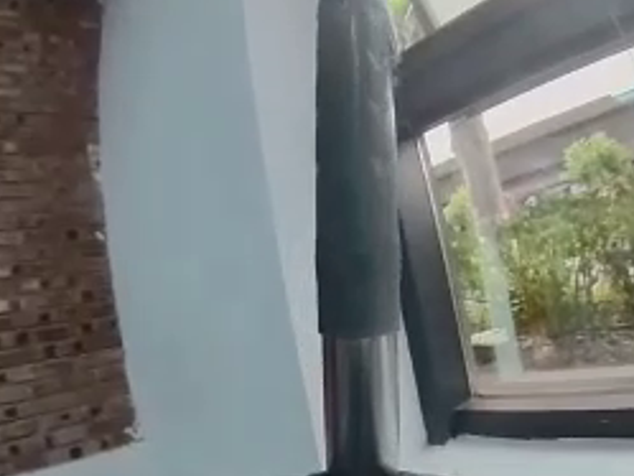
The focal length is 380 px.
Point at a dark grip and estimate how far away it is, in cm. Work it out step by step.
Position in the image: (357, 240)
Edge pixels: (317, 157), (395, 157)
Size in pixels = 395 - 317 = 78 px
Actual size: about 2.2 cm
Depth = focal length * actual size / size in pixels = 380 * 2.2 / 78 = 10.7 cm
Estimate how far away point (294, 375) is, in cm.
52.6
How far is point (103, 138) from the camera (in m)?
1.26
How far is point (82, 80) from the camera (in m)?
1.26
